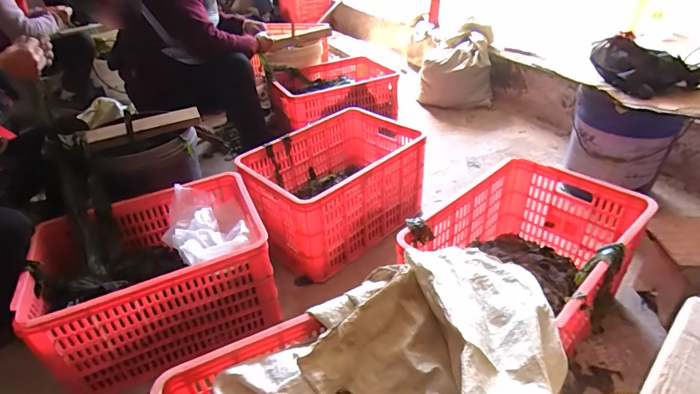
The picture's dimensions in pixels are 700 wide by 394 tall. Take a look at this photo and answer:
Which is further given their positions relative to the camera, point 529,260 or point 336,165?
point 336,165

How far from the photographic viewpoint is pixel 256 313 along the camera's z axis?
41.60 inches

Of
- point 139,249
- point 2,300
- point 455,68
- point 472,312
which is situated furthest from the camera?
point 455,68

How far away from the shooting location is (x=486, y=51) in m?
2.36

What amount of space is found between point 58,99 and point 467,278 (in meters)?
2.56

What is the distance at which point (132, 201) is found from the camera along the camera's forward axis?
112.2 cm

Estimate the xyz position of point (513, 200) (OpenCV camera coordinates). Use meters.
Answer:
(0.500, 0.011, 1.298)

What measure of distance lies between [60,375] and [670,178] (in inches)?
82.28

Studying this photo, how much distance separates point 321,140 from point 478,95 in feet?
4.13

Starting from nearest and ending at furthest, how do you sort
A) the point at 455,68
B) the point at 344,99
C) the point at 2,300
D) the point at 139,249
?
1. the point at 2,300
2. the point at 139,249
3. the point at 344,99
4. the point at 455,68

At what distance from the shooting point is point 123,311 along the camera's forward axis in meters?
0.87

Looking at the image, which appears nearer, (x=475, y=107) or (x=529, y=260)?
(x=529, y=260)

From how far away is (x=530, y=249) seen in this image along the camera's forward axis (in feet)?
4.22

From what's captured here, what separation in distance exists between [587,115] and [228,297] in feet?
4.17

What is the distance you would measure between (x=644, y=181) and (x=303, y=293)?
3.970 ft

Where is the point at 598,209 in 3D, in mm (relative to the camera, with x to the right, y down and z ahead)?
(654, 33, 1125)

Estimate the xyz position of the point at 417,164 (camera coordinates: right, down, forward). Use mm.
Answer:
(228, -112, 1418)

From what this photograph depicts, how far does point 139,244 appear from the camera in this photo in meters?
1.18

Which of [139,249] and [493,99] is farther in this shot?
[493,99]

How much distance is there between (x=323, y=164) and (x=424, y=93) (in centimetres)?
109.6

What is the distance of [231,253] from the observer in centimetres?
92.2

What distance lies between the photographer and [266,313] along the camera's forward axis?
1.07m

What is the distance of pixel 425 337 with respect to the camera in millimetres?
726
